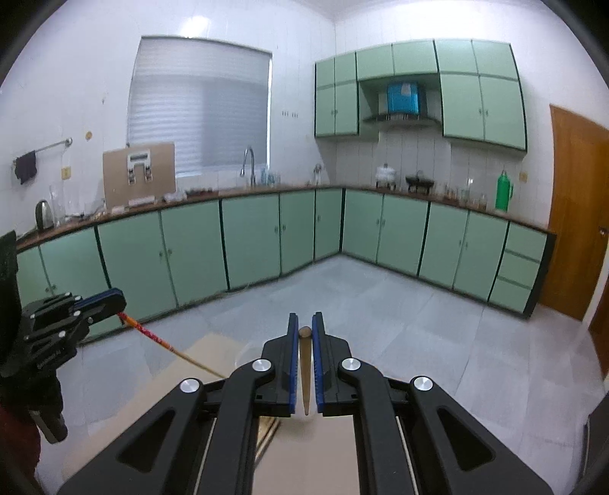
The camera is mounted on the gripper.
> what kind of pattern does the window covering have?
it has thin horizontal lines running across it, like slatted blinds.
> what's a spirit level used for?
it's used to check whether a surface is perfectly horizontal or vertical.
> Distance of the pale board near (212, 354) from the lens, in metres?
I'd say 0.52m.
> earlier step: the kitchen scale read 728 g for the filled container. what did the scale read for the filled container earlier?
728 g
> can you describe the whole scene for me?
it's a kitchen with green cabinets along the walls, a counter with a tap and various items on it, and a pale tiled floor. in the foreground a black gripper holds a thin stick upright, and another gripper on the left holds a stick with a red patterned end.
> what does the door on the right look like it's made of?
it looks like it's made of brown wood.
